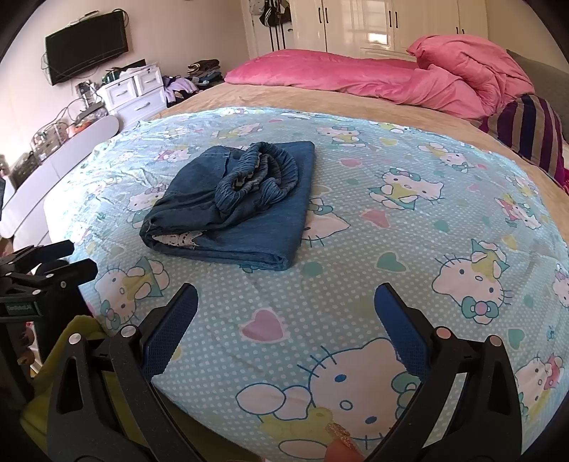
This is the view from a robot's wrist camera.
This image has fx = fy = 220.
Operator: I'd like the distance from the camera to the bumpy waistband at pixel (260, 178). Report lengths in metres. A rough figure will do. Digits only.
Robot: 0.24
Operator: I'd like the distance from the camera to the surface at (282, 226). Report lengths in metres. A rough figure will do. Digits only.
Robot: 0.22
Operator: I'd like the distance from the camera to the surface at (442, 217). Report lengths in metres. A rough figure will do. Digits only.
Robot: 0.22
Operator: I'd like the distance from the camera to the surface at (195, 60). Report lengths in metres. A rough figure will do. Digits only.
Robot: 1.87
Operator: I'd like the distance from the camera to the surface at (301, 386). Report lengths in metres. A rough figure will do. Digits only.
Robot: 0.12
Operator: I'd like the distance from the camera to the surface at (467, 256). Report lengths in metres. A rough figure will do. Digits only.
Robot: 0.18
